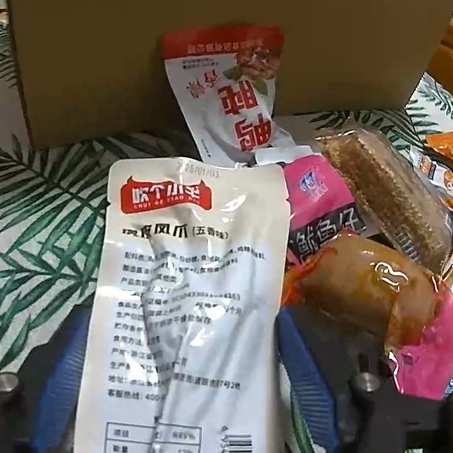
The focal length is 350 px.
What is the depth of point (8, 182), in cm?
16.0
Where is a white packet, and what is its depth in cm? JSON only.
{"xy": [222, 72], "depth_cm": 16.5}
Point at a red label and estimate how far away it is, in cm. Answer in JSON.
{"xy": [136, 196], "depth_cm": 14.1}
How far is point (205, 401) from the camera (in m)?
0.093
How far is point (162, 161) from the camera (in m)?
0.151
